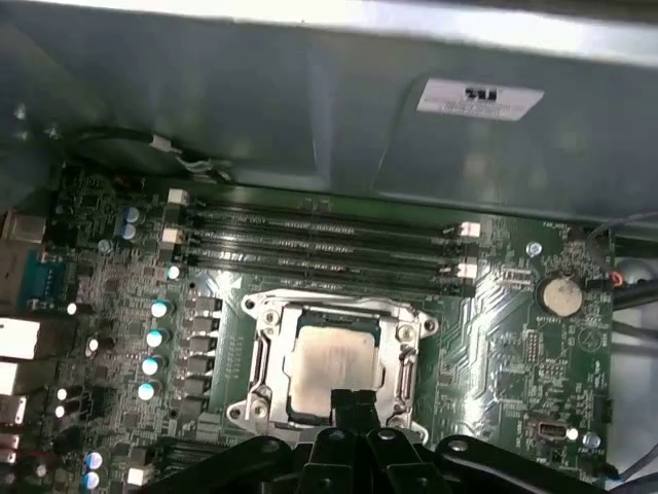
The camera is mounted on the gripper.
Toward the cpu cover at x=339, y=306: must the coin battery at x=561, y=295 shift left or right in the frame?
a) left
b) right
a
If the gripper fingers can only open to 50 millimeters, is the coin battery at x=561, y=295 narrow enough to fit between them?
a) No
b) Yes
b
